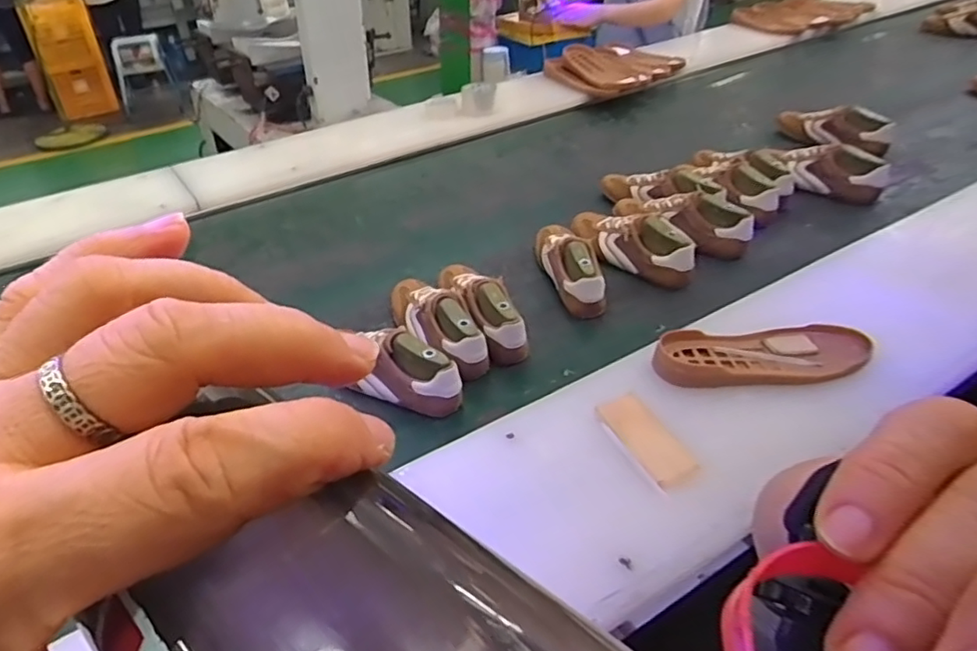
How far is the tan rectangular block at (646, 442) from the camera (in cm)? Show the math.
Edge pixels: (609, 400), (684, 483)
Actual size parallel to the image plane ≈ 12.2 cm
Apparent size = √((684 - 609)² + (483 - 400)²) = 112 px
Focal length ≈ 610 px
Depth = focal length × actual size / apparent size = 610 × 12.2 / 112 = 66.4 cm
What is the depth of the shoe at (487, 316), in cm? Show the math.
Edge pixels: (452, 264), (520, 362)
Actual size parallel to the image plane ≈ 18.4 cm
Apparent size = √((520 - 452)² + (362 - 264)²) = 119 px
Depth = focal length × actual size / apparent size = 610 × 18.4 / 119 = 94.3 cm
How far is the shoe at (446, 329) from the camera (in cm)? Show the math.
Edge pixels: (393, 288), (489, 367)
Actual size parallel to the image plane ≈ 18.7 cm
Apparent size = √((489 - 393)² + (367 - 288)²) = 124 px
Depth = focal length × actual size / apparent size = 610 × 18.7 / 124 = 92.0 cm
